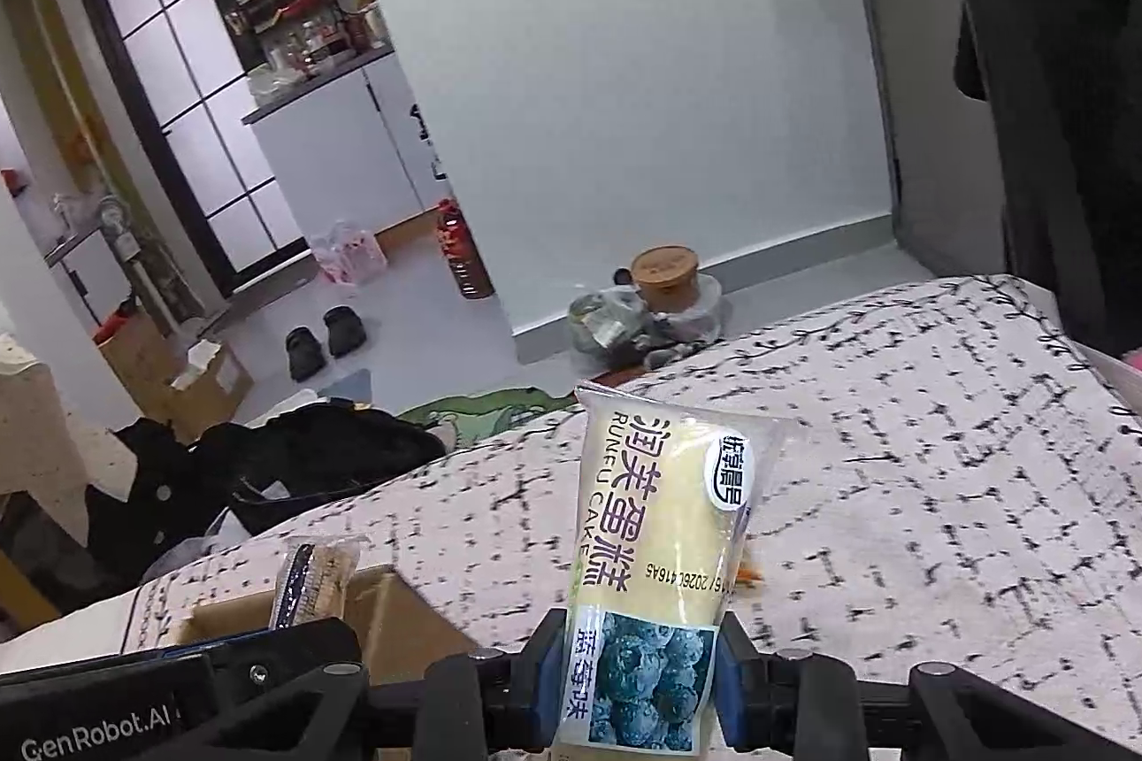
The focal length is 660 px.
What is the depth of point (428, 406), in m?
1.45
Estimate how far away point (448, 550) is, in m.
0.41
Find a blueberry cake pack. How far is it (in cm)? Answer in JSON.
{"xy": [670, 479], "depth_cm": 13.9}
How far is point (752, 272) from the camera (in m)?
1.44
